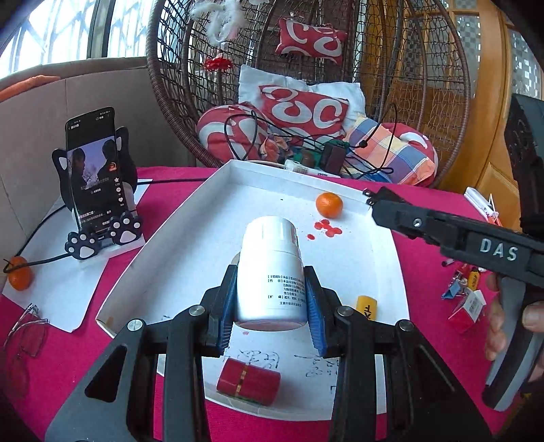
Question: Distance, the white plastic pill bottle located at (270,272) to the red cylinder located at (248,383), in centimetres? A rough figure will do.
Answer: Approximately 9 centimetres.

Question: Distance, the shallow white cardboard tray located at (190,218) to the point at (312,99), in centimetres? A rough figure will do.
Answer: Approximately 74 centimetres.

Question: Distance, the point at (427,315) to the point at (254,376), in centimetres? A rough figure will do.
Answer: Approximately 22 centimetres.

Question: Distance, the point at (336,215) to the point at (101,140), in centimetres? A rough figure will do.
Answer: Approximately 34 centimetres.

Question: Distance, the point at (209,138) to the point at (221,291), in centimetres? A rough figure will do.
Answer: Approximately 38 centimetres.

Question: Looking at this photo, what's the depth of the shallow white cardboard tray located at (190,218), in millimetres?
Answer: Roughly 245 millimetres.

